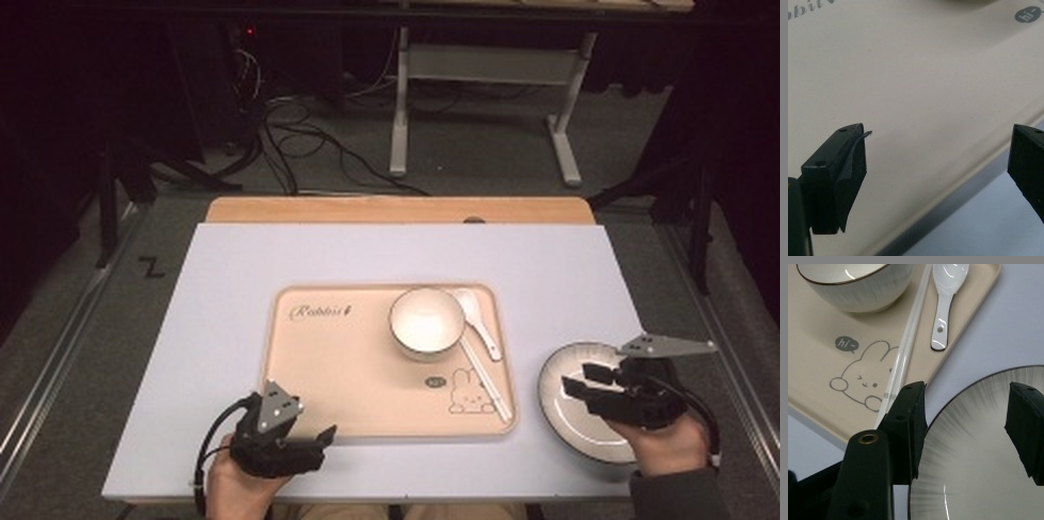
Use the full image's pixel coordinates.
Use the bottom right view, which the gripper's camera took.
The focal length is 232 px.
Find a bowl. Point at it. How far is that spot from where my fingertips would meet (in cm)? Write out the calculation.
Where the fingertips would meet: at (964, 409), depth ≈ 11.2 cm
Bowl: at (853, 284), depth ≈ 20.0 cm
Ahead = object depth - fingertip depth = 20.0 - 11.2 = 8.8 cm
Right of the fingertips ≈ -8.9 cm
Down from the fingertips ≈ -10.2 cm
Distance = √(ahead² + right² + down²) = √(8.8² + (-8.9)² + (-10.2)²) = 16.1 cm
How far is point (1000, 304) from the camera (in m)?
0.252
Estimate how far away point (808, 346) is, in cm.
26.1
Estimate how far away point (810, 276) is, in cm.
22.3
